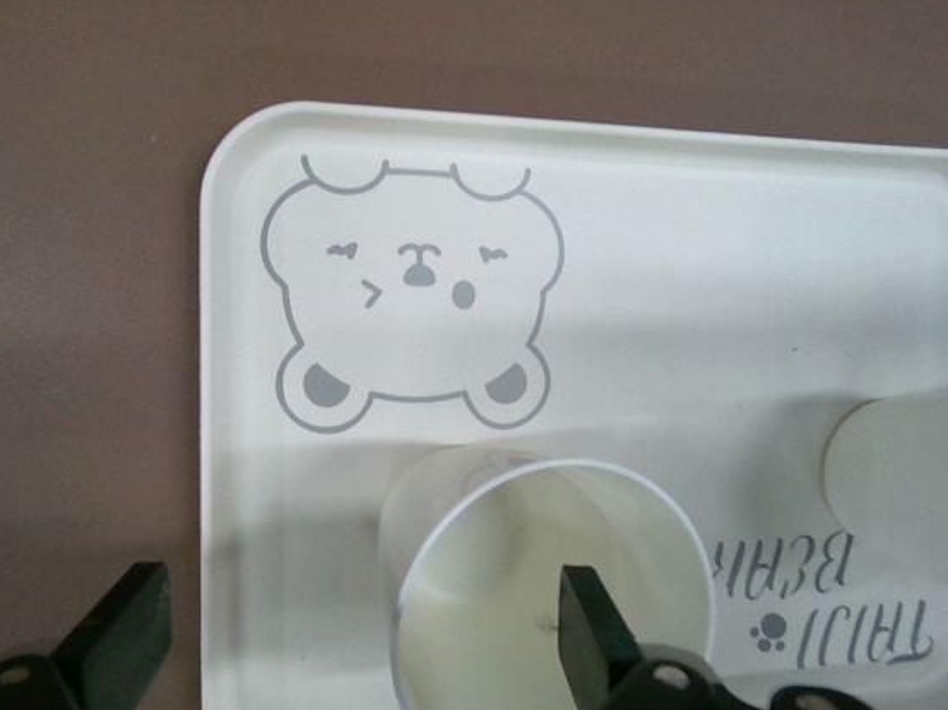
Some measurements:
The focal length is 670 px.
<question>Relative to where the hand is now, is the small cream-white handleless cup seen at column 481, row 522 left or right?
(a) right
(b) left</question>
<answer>a</answer>
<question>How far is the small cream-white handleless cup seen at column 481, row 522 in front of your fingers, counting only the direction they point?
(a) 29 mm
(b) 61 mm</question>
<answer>b</answer>
